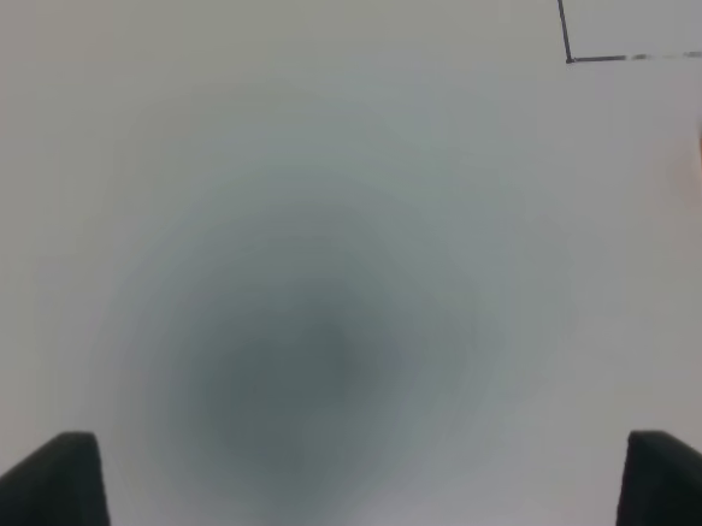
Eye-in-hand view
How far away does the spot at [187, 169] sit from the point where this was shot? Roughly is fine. 40 centimetres
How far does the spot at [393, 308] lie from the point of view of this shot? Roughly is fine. 40 centimetres
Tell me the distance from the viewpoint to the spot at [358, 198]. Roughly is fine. 41 centimetres
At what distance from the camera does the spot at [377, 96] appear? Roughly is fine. 42 centimetres
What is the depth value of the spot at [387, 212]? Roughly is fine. 41 centimetres
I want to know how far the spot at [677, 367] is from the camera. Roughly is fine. 41 centimetres
